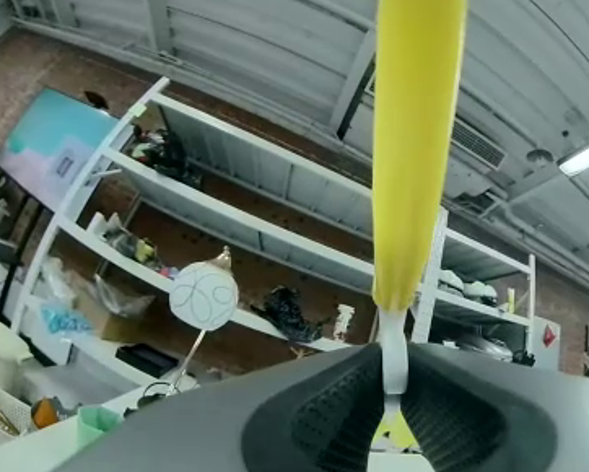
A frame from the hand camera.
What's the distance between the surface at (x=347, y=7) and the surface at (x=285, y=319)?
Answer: 2.01 m.
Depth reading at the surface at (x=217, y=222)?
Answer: 1.65 m.
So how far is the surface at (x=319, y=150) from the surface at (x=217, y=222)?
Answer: 1.16 m.
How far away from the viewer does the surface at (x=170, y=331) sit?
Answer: 1.72 m.
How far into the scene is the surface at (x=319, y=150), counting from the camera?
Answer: 2.25 m.
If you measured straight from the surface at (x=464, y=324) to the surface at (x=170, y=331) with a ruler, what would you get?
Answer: 2.41 m.
